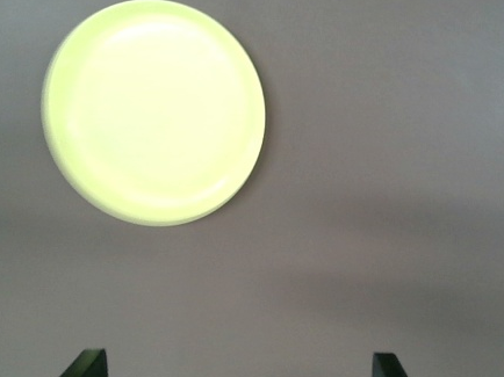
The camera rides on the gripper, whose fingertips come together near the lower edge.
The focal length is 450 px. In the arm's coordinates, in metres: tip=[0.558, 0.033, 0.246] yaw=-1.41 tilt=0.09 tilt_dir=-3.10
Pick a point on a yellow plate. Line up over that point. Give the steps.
Yellow plate: pixel (153, 99)
Spot straight below the gripper: (262, 208)
Offset right in the image: about -0.091 m
Offset up in the image: about 0.099 m
Image right, in the arm's axes = (cos(yaw), sin(yaw)) = (cos(-1.41), sin(-1.41)) = (0.160, -0.987)
Image up, in the arm's axes = (-sin(yaw), cos(yaw)) = (0.987, 0.160)
Move = offset right * image right + offset up * image up = -0.091 * (0.160, -0.987) + 0.099 * (0.987, 0.160) = (0.083, 0.106) m
New position = tip + move = (0.558, 0.033) + (0.083, 0.106) = (0.641, 0.139) m
Distance to move = sqrt(0.083^2 + 0.106^2) = 0.135 m
Already lined up (within 0.02 m)? 0.135 >= 0.02, so no
